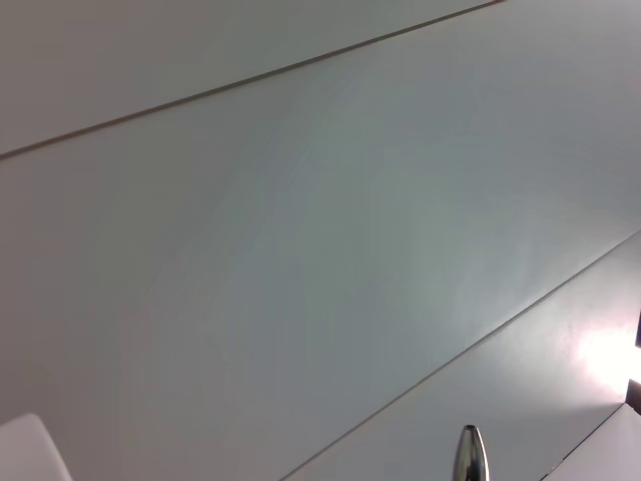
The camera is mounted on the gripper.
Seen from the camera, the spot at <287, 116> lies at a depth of 49.6 cm.
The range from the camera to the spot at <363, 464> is 71.2 cm.
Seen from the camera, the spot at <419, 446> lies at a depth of 77.4 cm.
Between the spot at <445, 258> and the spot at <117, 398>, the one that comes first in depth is the spot at <117, 398>.
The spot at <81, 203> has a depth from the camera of 41.9 cm.
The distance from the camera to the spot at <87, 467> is 48.4 cm.
